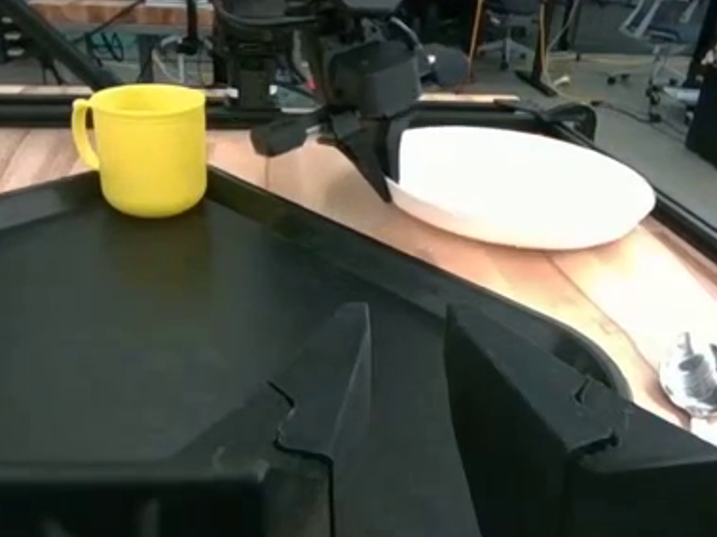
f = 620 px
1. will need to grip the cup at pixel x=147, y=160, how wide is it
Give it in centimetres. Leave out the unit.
10.7
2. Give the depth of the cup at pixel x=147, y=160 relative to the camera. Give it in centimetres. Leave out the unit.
47.3
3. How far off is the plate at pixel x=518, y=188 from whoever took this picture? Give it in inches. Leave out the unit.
23.7
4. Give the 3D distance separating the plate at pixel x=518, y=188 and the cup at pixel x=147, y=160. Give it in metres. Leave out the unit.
0.344
